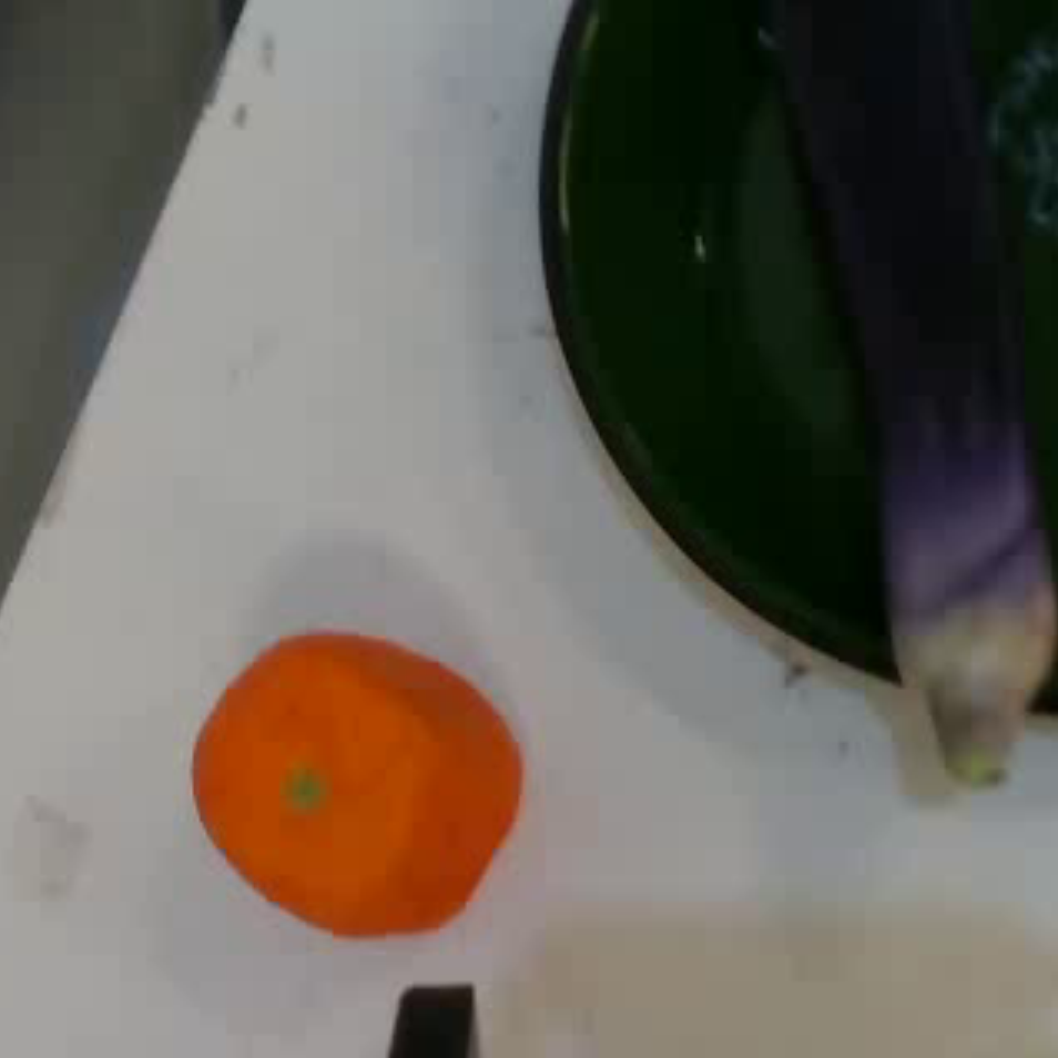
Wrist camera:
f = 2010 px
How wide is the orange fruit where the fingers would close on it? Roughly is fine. 3 inches
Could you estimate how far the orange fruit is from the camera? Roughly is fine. 16 inches
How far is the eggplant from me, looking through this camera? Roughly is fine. 16 inches
